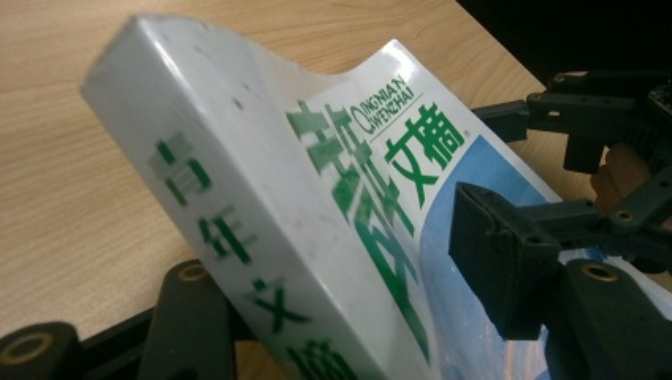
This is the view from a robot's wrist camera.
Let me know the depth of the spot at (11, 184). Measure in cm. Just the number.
10.8
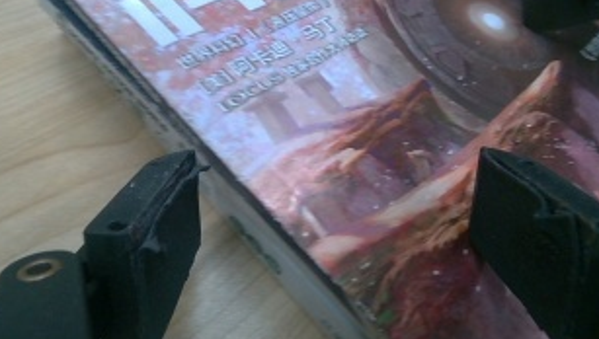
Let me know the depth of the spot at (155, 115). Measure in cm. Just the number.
11.6
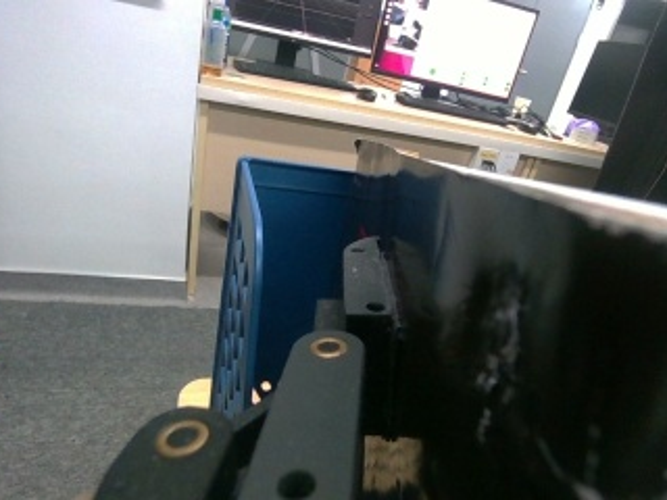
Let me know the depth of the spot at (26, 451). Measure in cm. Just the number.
98.3
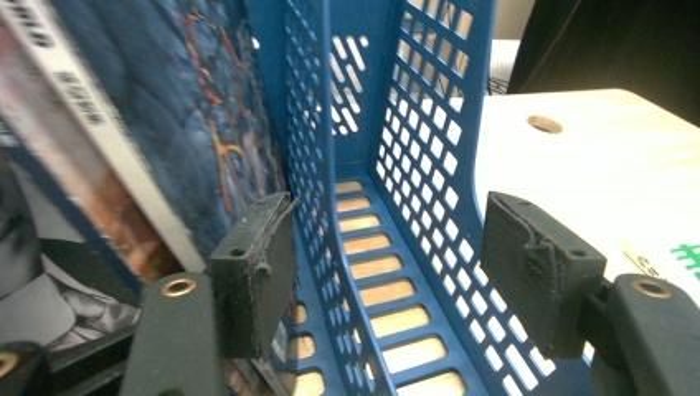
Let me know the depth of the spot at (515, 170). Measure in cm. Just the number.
40.2
